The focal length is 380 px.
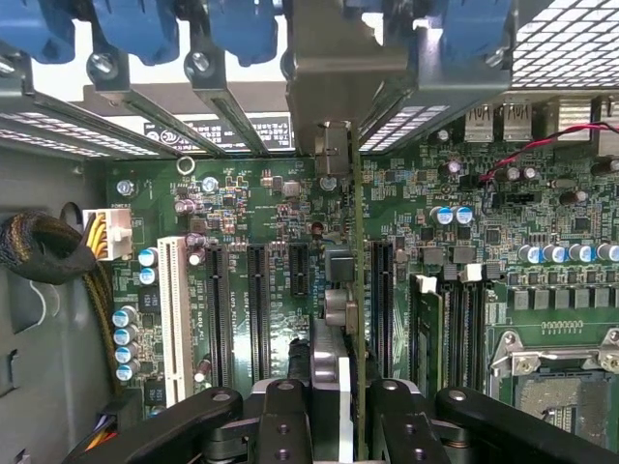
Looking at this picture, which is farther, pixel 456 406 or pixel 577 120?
pixel 577 120

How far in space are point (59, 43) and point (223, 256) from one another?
122 mm

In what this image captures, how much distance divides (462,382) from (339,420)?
0.375ft

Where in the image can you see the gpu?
(357, 251)

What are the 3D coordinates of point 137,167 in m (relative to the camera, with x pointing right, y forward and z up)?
(-0.084, 0.187, 0.034)

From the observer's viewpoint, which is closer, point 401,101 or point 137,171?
point 401,101

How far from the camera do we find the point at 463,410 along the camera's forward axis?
92 millimetres

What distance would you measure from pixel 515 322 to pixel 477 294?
3.0 cm

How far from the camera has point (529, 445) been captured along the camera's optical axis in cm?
7.9

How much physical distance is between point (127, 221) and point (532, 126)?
0.198 meters

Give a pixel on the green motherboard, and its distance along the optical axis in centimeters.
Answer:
[542,222], 19.2 centimeters

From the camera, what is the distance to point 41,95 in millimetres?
83

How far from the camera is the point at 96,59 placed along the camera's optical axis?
0.077 m

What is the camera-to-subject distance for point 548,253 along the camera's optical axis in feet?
0.616

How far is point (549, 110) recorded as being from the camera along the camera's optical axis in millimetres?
166

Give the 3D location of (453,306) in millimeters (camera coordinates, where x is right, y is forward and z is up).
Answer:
(72, 190, -35)

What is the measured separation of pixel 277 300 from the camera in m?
0.193

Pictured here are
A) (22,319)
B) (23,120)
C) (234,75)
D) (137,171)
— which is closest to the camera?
(234,75)

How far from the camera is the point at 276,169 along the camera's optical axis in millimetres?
188
